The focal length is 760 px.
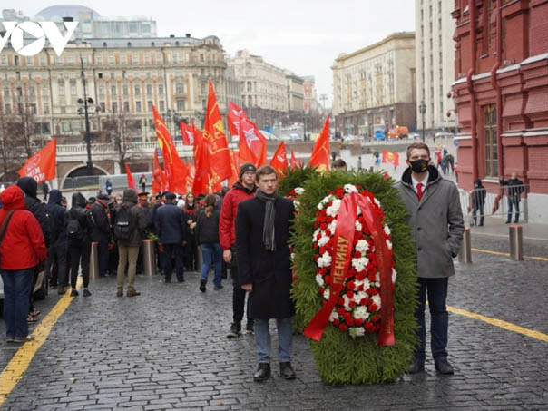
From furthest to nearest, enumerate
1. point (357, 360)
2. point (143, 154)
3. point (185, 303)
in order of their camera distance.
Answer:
point (143, 154) > point (185, 303) > point (357, 360)

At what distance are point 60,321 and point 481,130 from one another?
18.9 metres

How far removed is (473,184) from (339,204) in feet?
69.7

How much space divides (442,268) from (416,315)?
532 mm

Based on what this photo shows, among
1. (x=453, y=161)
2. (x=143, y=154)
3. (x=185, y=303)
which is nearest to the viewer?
(x=185, y=303)

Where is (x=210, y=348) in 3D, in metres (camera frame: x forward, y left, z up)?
(8.00, 0.68, -1.52)

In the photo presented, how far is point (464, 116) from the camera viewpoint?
26.9 metres

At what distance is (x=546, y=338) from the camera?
7.73 m

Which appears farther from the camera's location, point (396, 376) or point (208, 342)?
point (208, 342)

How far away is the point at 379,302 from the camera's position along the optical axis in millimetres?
6219

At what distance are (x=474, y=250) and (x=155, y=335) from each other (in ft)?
34.5

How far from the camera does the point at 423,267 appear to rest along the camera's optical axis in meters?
6.53

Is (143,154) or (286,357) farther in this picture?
(143,154)

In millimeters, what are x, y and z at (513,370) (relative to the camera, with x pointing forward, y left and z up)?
(6602, -2077, -1435)

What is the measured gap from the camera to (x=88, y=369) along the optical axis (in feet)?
23.8

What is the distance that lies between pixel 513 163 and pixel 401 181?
17.7 m

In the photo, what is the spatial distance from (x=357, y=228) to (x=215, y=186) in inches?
429

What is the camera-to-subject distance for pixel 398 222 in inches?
255

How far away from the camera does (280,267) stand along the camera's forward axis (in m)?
6.66

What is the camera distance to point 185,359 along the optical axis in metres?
7.53

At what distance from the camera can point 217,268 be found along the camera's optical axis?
12.6m

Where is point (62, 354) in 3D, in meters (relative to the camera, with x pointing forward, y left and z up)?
(7.98, 2.24, -1.58)

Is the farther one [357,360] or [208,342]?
[208,342]
